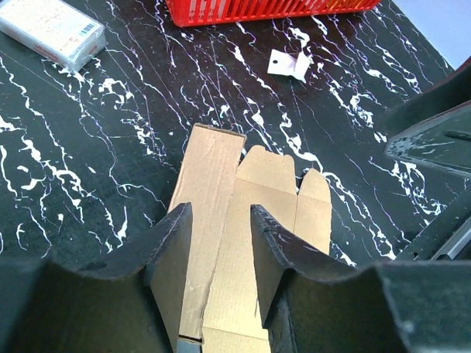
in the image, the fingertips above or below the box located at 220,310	above
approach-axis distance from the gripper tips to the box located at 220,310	0.01 metres
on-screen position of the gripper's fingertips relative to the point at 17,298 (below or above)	above
